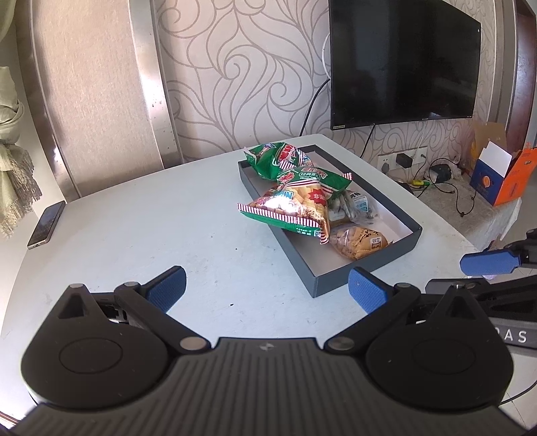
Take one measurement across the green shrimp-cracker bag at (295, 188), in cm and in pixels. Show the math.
Actual span ≈ 8.3 cm
Edge pixels: (281, 227), (304, 166)
Span in the image = √((304 - 281)² + (227 - 166)²) = 65 px
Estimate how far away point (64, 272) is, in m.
0.32
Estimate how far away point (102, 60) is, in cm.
42.3
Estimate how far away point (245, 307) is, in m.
0.27
